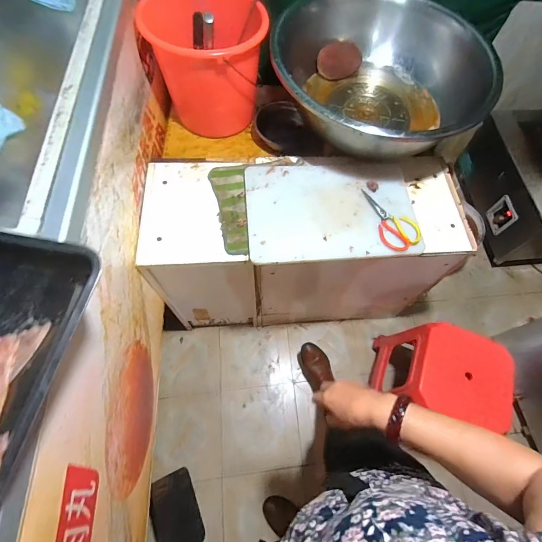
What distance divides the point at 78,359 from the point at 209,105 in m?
0.980

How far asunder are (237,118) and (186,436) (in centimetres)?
127.3

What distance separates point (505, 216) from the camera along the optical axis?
148.8 cm

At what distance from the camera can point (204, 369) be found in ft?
4.726

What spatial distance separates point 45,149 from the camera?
647 millimetres

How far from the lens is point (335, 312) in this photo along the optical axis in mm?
1468

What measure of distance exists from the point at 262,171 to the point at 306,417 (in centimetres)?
100.0

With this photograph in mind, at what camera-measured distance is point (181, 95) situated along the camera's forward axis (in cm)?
117.3

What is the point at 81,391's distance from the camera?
600mm

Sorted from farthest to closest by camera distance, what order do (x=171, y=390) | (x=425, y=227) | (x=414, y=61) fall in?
(x=171, y=390), (x=414, y=61), (x=425, y=227)

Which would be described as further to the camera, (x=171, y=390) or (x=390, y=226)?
(x=171, y=390)

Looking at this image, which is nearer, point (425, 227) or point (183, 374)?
point (425, 227)

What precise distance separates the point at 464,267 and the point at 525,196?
43.3 centimetres

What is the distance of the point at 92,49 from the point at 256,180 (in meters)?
0.478

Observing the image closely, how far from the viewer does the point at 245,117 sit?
4.042 feet

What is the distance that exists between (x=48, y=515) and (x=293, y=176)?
2.982 ft

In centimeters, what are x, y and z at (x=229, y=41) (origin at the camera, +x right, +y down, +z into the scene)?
(-14.0, -80.2, 112.6)

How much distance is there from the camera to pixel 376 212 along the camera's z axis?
92.1 centimetres

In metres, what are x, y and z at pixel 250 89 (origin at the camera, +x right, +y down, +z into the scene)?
(-0.064, -0.615, 1.089)

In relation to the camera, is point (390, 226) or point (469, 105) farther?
point (469, 105)

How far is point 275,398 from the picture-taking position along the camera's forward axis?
4.496ft

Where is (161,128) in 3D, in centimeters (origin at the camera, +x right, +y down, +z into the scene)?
(-41.1, -53.9, 124.2)

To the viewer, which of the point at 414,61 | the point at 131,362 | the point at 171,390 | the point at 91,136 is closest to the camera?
the point at 91,136
